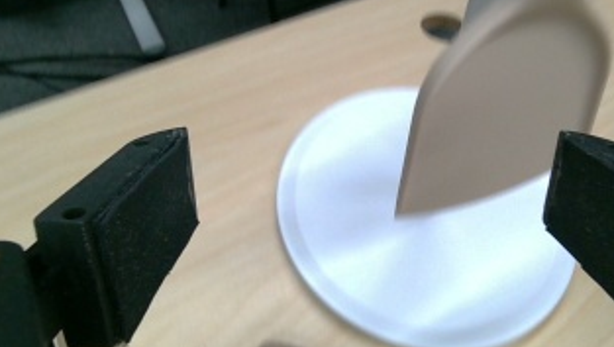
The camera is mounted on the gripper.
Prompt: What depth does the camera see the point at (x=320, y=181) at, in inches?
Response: 11.9 in

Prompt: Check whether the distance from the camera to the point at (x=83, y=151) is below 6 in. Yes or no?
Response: no

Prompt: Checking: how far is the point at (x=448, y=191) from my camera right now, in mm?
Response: 188 mm

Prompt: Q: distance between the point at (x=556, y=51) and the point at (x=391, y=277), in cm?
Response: 16.3 cm

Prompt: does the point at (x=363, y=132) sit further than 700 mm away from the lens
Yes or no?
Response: no

